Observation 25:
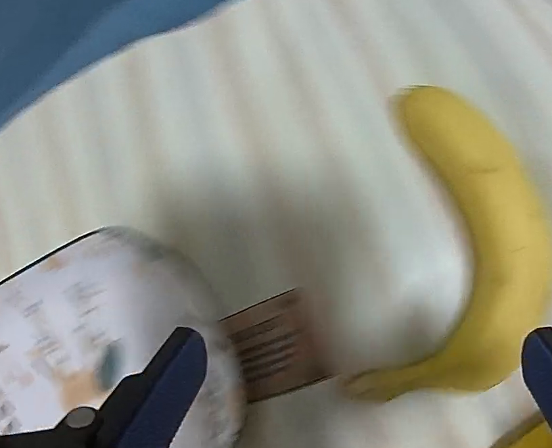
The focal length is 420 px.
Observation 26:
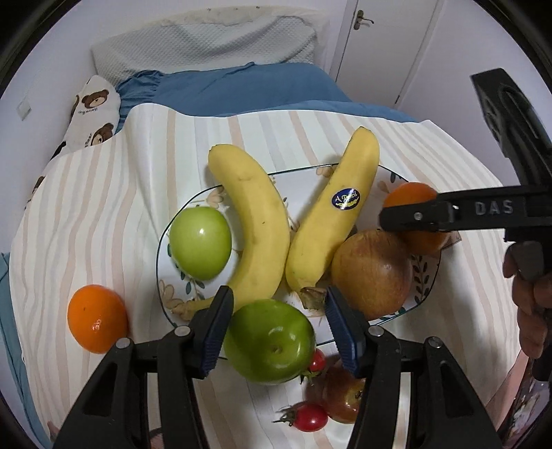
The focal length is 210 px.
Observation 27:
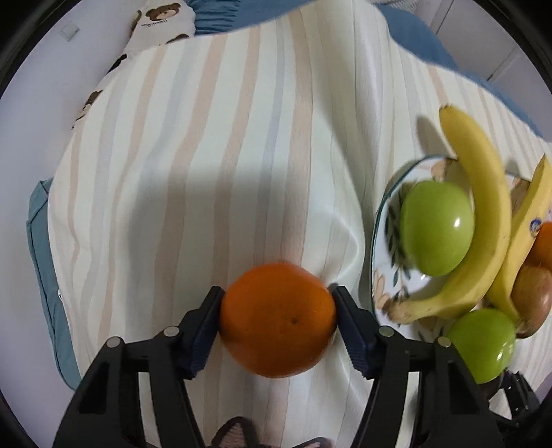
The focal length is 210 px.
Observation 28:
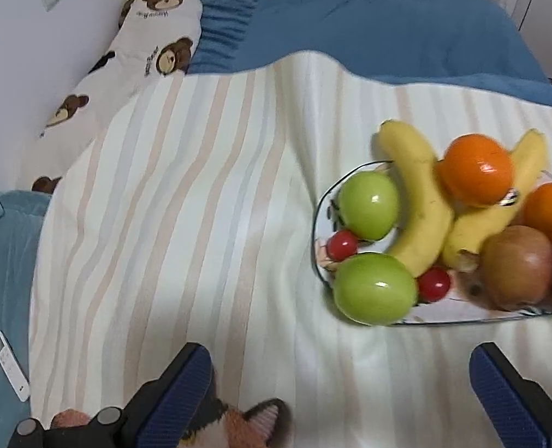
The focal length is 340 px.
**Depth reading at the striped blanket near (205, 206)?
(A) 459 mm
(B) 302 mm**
B

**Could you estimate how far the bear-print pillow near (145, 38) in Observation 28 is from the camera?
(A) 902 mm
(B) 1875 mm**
A

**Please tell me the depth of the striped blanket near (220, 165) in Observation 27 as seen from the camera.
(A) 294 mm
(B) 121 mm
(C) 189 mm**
B

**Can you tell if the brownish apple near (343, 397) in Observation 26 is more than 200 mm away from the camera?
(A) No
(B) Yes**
A

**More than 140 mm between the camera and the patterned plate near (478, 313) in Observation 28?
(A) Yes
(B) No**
A

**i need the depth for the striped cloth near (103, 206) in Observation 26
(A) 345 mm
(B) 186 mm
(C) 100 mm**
B

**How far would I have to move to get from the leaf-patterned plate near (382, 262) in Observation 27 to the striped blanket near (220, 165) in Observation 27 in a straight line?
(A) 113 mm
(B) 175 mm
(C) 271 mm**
A

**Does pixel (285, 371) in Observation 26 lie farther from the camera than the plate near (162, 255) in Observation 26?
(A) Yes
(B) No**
B

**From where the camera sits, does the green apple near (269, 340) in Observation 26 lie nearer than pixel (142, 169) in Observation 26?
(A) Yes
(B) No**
A

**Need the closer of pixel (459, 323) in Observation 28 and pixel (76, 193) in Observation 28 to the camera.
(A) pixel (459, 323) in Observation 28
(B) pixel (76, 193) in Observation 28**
A

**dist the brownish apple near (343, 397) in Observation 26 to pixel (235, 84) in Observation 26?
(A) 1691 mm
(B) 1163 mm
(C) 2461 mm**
B

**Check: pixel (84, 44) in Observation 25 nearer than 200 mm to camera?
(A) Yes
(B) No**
B

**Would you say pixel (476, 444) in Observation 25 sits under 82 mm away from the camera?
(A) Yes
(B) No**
B

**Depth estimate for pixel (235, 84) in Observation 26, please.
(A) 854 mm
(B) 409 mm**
A

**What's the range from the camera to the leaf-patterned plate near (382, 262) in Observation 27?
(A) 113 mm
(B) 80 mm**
A

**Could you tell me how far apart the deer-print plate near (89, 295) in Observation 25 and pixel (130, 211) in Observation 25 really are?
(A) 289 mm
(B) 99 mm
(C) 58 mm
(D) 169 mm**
C

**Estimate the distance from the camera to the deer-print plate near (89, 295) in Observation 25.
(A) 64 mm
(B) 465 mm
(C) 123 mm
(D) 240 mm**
D

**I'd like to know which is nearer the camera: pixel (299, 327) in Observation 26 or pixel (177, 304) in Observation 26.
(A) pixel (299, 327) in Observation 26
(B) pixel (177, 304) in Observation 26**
A

